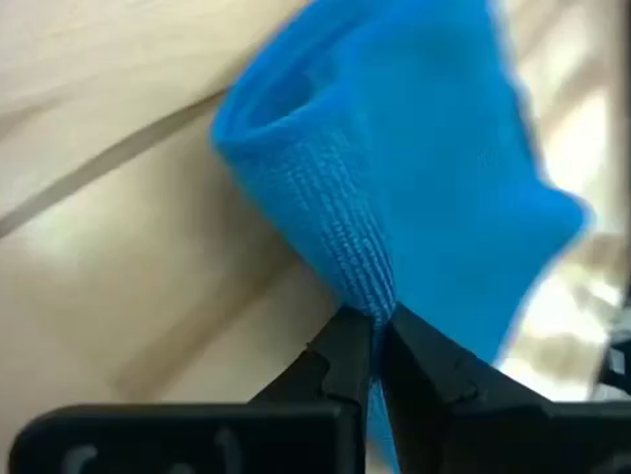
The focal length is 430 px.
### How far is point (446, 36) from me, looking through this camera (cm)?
Estimated at 15 cm.

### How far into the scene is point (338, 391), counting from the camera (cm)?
It's 6 cm away.

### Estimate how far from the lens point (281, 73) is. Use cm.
Estimated at 10 cm.

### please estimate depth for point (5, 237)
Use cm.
7 cm from the camera.

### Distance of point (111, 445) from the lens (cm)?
4 cm from the camera.

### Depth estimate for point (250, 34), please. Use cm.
Its depth is about 10 cm.

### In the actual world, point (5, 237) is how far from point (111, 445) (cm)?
I get 5 cm.

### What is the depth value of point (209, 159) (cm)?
Around 9 cm.

